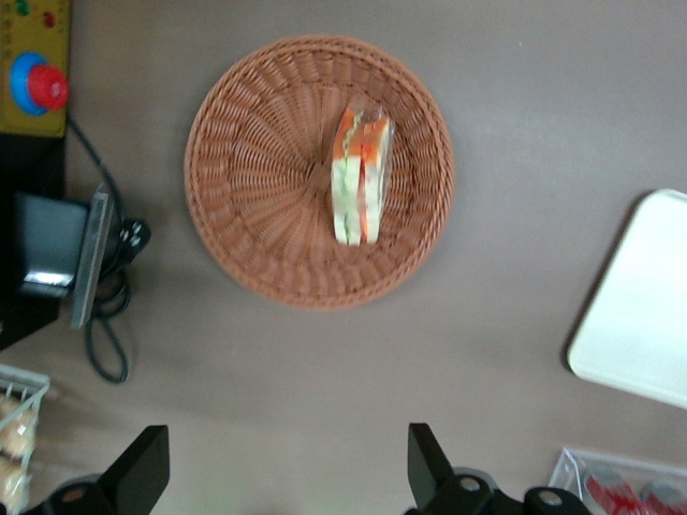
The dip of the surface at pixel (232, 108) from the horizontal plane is 54 degrees.
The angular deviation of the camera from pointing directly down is 13 degrees.
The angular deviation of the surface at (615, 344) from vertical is 89 degrees.
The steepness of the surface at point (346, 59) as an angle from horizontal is 59 degrees.
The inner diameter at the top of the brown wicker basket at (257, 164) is 27.6 cm.
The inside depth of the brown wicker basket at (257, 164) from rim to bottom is 4.3 cm.
